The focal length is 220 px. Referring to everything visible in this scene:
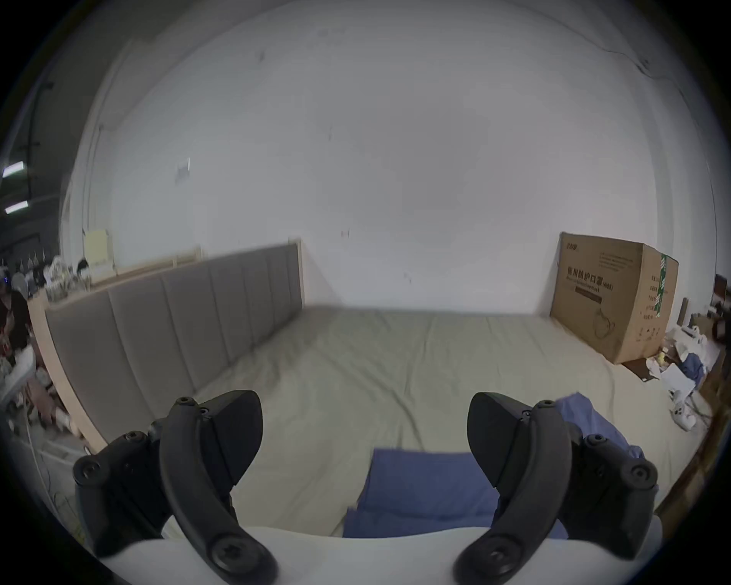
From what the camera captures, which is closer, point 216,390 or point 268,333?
point 216,390

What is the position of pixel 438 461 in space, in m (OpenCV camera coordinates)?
(0.138, 0.320, 0.317)

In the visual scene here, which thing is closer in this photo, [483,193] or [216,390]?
[216,390]

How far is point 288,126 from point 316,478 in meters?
1.520

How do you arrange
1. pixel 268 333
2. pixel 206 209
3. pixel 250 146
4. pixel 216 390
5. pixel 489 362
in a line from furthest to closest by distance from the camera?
pixel 206 209
pixel 250 146
pixel 268 333
pixel 489 362
pixel 216 390

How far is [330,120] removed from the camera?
3.114 feet

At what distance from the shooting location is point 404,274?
3.689 feet

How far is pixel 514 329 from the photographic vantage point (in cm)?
85.3

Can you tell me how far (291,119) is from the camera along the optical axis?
97.0cm

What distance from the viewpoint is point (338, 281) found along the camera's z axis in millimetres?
1193

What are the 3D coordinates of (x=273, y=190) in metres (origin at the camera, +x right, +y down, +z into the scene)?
(-0.533, -0.595, 1.108)

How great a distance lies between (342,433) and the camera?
1.313 ft

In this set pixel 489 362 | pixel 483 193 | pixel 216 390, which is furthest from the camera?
pixel 483 193

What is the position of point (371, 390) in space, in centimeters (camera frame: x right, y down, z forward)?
(1.5, 26.0, 53.9)

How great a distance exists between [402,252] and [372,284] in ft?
0.767

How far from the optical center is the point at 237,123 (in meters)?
1.009

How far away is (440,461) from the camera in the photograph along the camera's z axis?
317 millimetres

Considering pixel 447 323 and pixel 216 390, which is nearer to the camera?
pixel 216 390

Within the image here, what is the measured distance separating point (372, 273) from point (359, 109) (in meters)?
0.923

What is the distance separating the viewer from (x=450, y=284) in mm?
1098

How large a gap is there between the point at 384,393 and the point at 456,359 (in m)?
0.290

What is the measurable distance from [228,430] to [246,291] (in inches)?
29.68

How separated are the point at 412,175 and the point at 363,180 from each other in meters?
0.250
